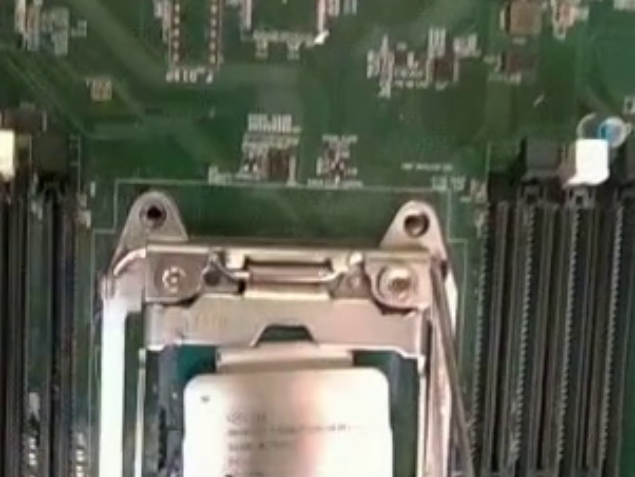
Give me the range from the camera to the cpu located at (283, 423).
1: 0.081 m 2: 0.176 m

2

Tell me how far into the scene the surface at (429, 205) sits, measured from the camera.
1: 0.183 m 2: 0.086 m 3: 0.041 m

1

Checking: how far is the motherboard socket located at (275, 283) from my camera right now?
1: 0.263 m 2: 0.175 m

2

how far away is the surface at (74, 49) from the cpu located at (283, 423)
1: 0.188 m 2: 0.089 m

2

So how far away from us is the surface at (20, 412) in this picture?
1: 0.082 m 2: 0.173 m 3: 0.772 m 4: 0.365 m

2

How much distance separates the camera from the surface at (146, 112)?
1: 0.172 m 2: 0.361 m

1

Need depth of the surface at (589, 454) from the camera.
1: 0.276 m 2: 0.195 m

2

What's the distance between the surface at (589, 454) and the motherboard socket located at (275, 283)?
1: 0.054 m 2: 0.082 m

2

